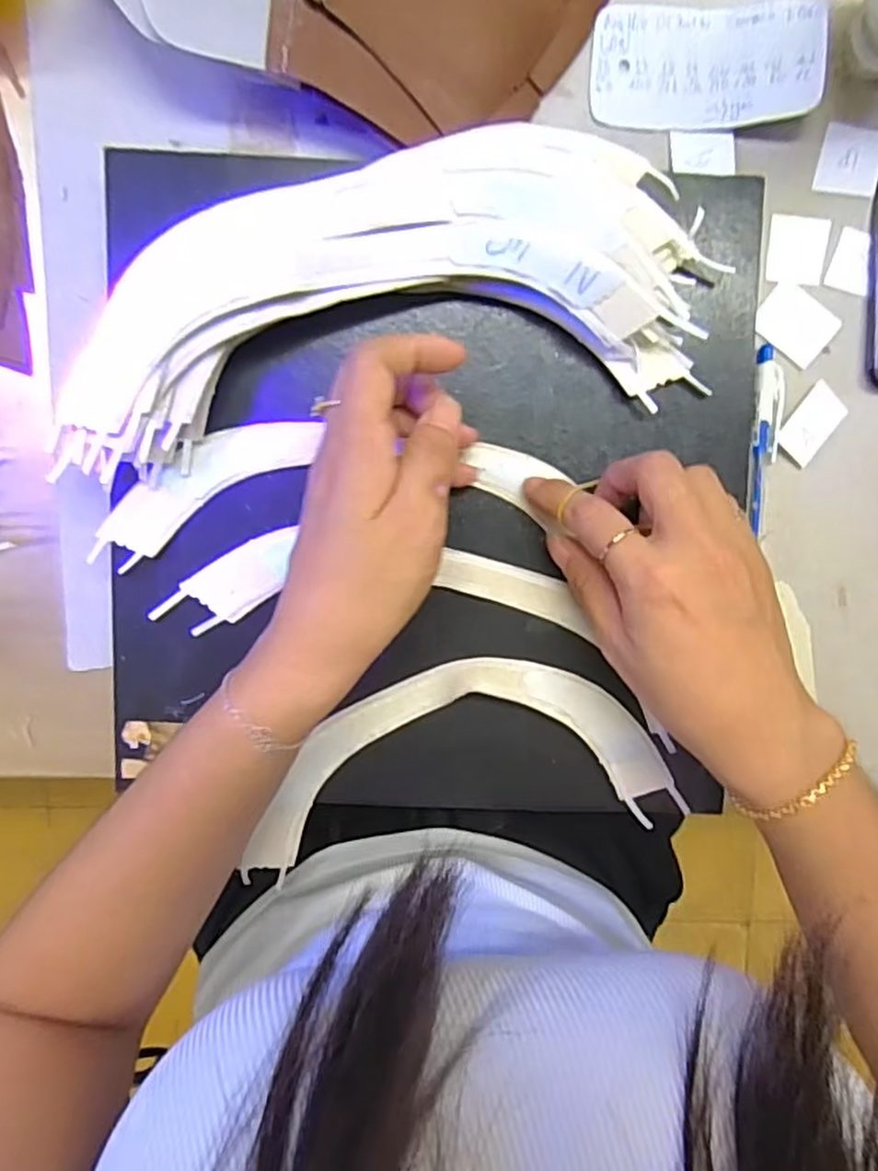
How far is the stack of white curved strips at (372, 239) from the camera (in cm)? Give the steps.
Opposite edges: (80, 350), (732, 269)
Actual span ≈ 28.6 cm
Apparent span = √((732 − 80)² + (350 − 269)²) = 657 px
Focal length ≈ 680 px
Distance = focal length × actual span / apparent span = 680 × 28.6 / 657 = 29.6 cm
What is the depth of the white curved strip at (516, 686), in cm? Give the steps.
Opposite edges: (240, 868), (688, 806)
Actual span ≈ 22.3 cm
Apparent span = √((688 − 240)² + (868 − 806)²) = 452 px
Distance = focal length × actual span / apparent span = 680 × 22.3 / 452 = 33.5 cm
